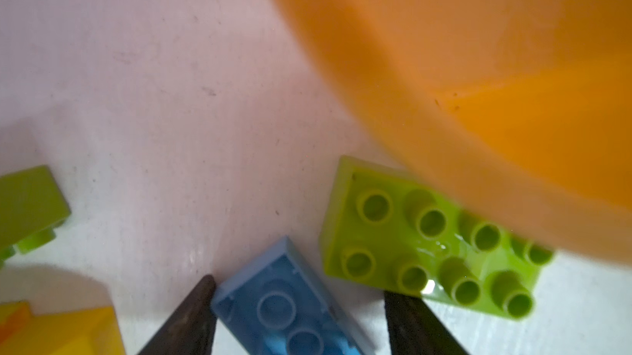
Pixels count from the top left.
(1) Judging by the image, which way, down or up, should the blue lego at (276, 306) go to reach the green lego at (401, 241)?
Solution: Up.
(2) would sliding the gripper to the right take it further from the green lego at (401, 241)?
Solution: No.
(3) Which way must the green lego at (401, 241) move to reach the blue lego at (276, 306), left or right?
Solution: Left.
